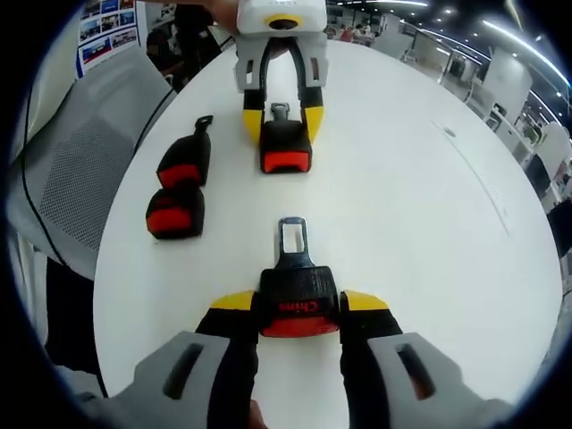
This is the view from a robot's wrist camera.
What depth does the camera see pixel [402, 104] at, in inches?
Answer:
12.7 inches
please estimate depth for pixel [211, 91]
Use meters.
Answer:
0.324 meters
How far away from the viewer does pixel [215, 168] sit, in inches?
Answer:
7.7 inches
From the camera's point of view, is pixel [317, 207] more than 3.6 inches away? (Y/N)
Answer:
Y
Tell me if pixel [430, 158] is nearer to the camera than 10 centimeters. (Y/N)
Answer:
N
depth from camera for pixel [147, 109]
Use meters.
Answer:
0.259 meters
